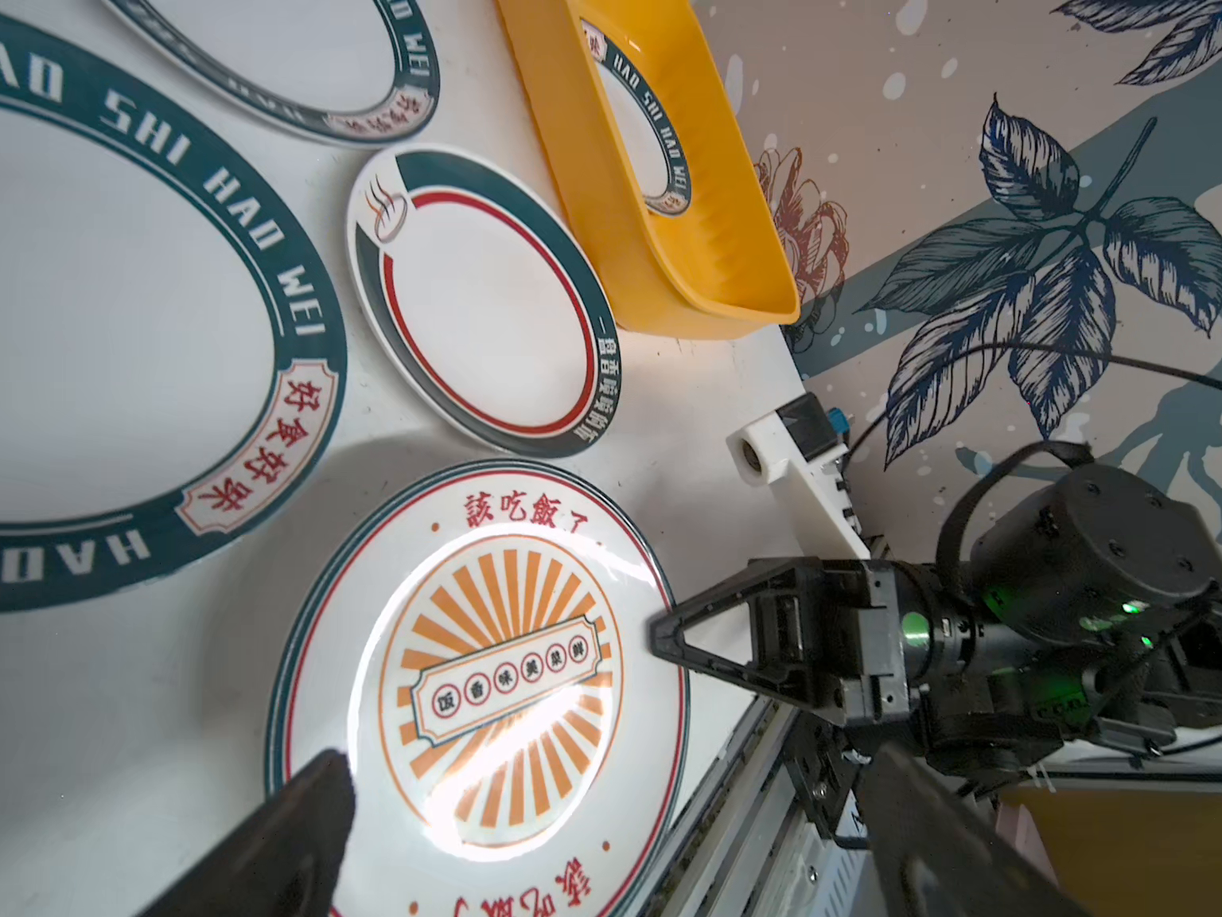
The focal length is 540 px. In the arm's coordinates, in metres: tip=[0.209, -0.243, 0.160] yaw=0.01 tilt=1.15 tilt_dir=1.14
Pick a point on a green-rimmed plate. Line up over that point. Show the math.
Green-rimmed plate: pixel (54, 330)
Going straight down, the gripper lands at: (306, 783)
Gap right in the picture ≈ -0.110 m
Gap up in the picture ≈ 0.119 m
Picture right, in the arm's axes = (cos(yaw), sin(yaw)) = (cos(0.01), sin(0.01)) = (1.000, 0.010)
Picture up, in the arm's axes = (-sin(yaw), cos(yaw)) = (-0.010, 1.000)
Move = gap right · picture right + gap up · picture up = -0.110 · (1.000, 0.010) + 0.119 · (-0.010, 1.000) = (-0.111, 0.118) m
Goal = tip + move = (0.209, -0.243) + (-0.111, 0.118) = (0.098, -0.125) m
Length of the move = √((-0.111)² + 0.118²) = 0.162 m
Lined up already (within 0.02 m)? 0.162 ≥ 0.02, so no
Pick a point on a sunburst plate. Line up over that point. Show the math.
Sunburst plate: pixel (492, 703)
Going straight down, the gripper lands at: (306, 783)
Gap right in the picture ≈ 0.054 m
Gap up in the picture ≈ 0.025 m
Picture right, in the arm's axes = (cos(yaw), sin(yaw)) = (cos(0.01), sin(0.01)) = (1.000, 0.010)
Picture up, in the arm's axes = (-sin(yaw), cos(yaw)) = (-0.010, 1.000)
Move = gap right · picture right + gap up · picture up = 0.054 · (1.000, 0.010) + 0.025 · (-0.010, 1.000) = (0.054, 0.026) m
Goal = tip + move = (0.209, -0.243) + (0.054, 0.026) = (0.263, -0.217) m
Length of the move = √(0.054² + 0.026²) = 0.060 m
Lined up already (within 0.02 m)? 0.060 ≥ 0.02, so no
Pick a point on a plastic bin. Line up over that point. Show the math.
Plastic bin: pixel (690, 306)
Going straight down, the gripper lands at: (306, 783)
Gap right in the picture ≈ 0.153 m
Gap up in the picture ≈ 0.261 m
Picture right, in the arm's axes = (cos(yaw), sin(yaw)) = (cos(0.01), sin(0.01)) = (1.000, 0.010)
Picture up, in the arm's axes = (-sin(yaw), cos(yaw)) = (-0.010, 1.000)
Move = gap right · picture right + gap up · picture up = 0.153 · (1.000, 0.010) + 0.261 · (-0.010, 1.000) = (0.150, 0.263) m
Goal = tip + move = (0.209, -0.243) + (0.150, 0.263) = (0.359, 0.020) m
Length of the move = √(0.150² + 0.263²) = 0.303 m
Lined up already (within 0.02 m)? 0.303 ≥ 0.02, so no
